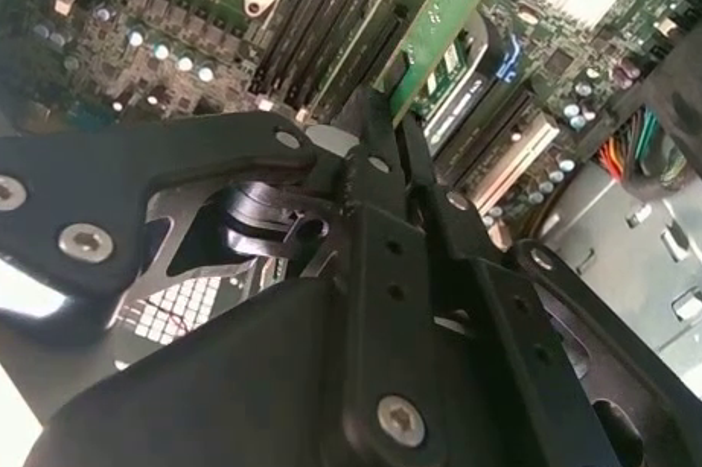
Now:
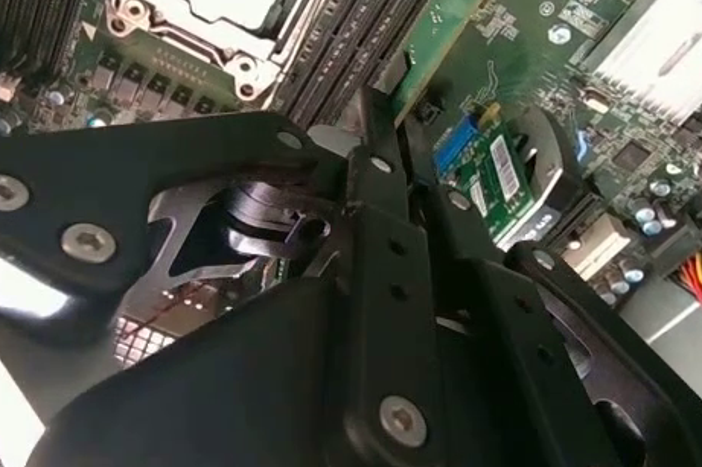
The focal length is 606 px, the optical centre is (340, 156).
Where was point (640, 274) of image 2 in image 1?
[571, 164]
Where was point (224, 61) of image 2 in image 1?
out of view
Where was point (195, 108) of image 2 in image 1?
[213, 23]
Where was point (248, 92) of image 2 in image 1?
[255, 9]
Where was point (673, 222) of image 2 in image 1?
[593, 115]
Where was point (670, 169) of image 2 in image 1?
[590, 73]
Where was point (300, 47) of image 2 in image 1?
out of view
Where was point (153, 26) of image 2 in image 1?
out of view
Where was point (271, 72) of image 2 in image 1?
out of view
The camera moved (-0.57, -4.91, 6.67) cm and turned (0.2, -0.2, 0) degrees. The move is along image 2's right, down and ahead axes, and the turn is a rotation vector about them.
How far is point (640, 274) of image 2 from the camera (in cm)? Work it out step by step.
Same point in image 1: (571, 164)
Lens distortion: small
Without the rotation = (571, 164) rotated by (-0.2, 0.2, 0) degrees = (573, 166)
Shift in y = 166 - 274 = -108 px
Pixels from centre = 166 - 156 = 10 px
Depth = (focal length * move down - pixels from centre * move ahead) / shift = (606 * (-4.91) - 10 * 6.67) / (-108) = (-2975.46 - 66.7) / (-108) = -3042.16 / (-108) = 28.2 cm
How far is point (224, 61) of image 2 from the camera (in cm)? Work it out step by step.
Same point in image 1: out of view, so can't triangulate
Depth by eye: about 23.7 cm
